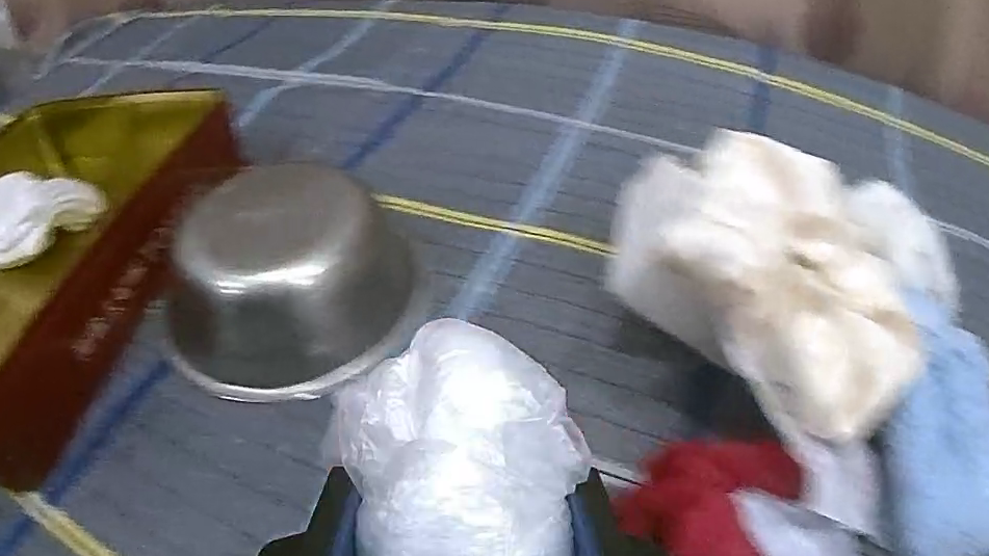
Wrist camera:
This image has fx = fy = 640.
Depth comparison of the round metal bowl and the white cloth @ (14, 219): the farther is the white cloth.
